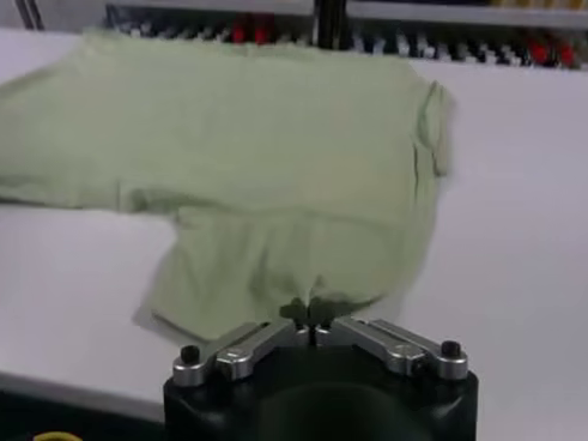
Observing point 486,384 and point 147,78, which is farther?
point 147,78

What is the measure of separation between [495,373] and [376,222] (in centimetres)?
13.8

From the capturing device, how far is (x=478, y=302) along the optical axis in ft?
0.884

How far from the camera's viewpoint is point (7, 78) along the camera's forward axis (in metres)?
0.544

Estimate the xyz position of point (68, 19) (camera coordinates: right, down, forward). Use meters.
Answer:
(-0.833, -0.742, 1.475)

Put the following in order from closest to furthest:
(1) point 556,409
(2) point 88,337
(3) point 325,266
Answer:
1. (1) point 556,409
2. (2) point 88,337
3. (3) point 325,266

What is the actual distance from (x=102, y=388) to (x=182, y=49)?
1.826ft

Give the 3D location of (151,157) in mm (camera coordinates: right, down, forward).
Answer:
(-142, -63, 397)

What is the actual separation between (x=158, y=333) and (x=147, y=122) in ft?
0.933

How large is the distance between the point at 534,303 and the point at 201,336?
0.737ft

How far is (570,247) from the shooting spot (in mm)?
312

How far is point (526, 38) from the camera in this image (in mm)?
1336

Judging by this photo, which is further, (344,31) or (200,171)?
(344,31)

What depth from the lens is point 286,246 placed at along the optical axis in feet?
0.973

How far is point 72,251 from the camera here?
0.302m

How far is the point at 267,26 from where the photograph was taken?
142.1 centimetres

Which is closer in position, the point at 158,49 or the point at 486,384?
the point at 486,384

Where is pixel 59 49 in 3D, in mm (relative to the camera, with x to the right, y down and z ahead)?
(-372, -270, 631)

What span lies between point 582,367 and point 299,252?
190 mm

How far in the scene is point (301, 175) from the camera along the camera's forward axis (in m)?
0.375

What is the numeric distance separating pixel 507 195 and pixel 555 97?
0.868 ft

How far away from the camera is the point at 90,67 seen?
578mm

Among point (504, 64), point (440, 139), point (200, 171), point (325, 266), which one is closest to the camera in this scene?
point (325, 266)
